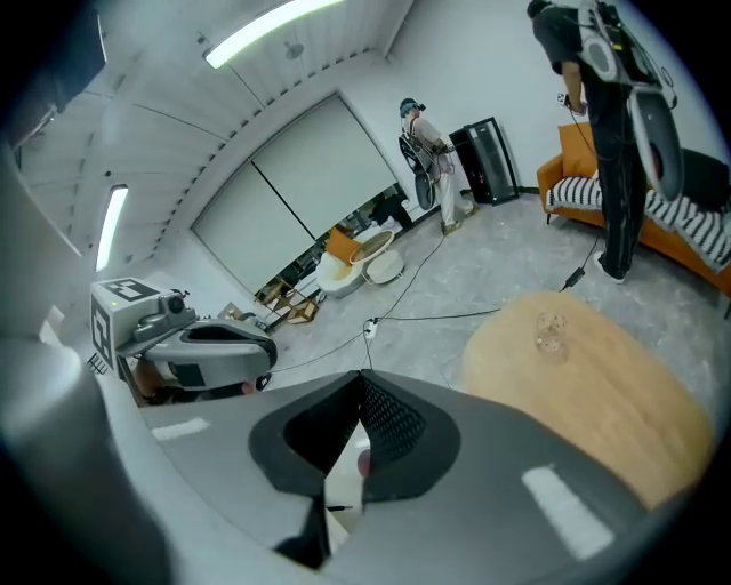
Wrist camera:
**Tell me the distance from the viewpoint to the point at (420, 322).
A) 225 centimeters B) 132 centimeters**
B)

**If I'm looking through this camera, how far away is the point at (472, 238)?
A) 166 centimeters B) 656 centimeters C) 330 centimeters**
A)

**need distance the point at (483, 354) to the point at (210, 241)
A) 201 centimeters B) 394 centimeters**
B)

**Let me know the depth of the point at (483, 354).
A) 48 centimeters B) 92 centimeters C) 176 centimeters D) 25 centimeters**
A)

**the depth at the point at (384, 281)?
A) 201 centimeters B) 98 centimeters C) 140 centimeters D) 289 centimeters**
A)

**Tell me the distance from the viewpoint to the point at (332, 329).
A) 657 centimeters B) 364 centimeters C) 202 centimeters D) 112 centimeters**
C)

